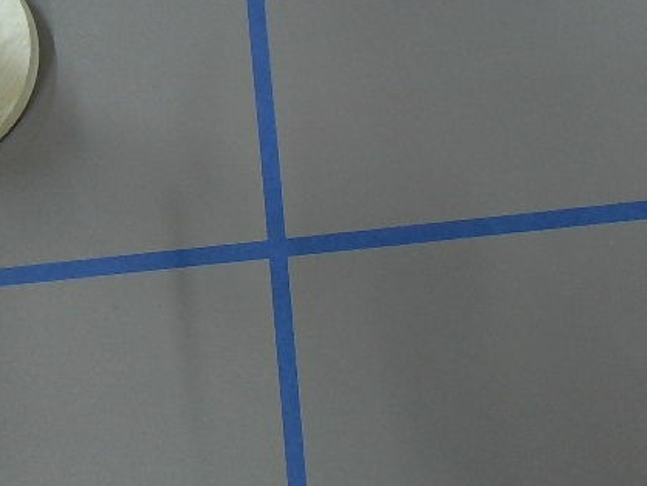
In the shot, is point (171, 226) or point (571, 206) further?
point (171, 226)

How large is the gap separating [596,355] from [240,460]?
7.74 inches

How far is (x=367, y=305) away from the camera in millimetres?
387

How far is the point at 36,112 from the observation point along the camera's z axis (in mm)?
420

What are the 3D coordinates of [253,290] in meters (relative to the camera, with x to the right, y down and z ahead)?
(-0.038, 0.026, 0.396)

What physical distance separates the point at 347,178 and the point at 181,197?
0.092 meters

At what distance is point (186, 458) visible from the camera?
39.5 centimetres

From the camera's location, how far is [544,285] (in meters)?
0.374

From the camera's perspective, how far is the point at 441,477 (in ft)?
1.232

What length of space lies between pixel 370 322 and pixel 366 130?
0.105m

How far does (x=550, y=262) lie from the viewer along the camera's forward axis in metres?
0.375

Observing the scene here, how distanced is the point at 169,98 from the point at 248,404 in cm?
17.4

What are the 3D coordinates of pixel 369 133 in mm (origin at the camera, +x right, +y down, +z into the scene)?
(25, -60, 393)

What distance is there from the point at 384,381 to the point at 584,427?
107 millimetres

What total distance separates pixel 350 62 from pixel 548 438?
228mm

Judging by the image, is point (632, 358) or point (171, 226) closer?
point (632, 358)

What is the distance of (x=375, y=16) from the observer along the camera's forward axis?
397 millimetres

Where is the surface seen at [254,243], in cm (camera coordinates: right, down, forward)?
(-3.7, 0.0, 39.8)

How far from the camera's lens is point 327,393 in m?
0.387

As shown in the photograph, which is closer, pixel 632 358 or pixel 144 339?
pixel 632 358

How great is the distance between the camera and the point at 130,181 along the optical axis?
1.344 feet
